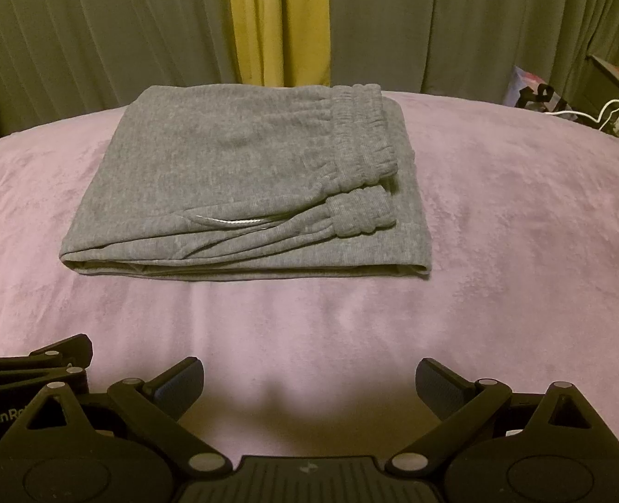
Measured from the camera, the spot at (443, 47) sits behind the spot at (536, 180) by 0.603 m.
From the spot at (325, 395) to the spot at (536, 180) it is 0.368 m.
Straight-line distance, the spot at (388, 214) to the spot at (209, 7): 1.096 m.
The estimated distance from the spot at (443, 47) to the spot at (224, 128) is 1.019 m.
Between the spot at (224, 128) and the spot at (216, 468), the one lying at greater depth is the spot at (224, 128).
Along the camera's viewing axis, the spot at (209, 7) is 0.912 m out.
